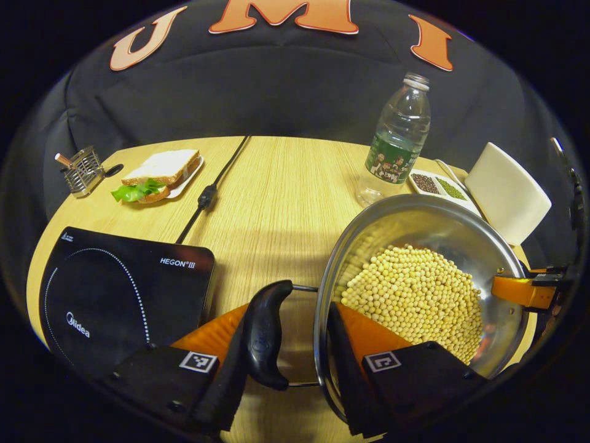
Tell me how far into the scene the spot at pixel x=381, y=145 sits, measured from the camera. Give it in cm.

19.3

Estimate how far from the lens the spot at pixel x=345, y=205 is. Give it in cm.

26.8

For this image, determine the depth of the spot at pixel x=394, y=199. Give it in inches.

6.3

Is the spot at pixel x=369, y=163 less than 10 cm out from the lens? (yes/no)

no

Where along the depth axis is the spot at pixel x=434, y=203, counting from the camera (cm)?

16.7

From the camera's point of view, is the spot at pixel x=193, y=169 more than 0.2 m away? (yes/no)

yes

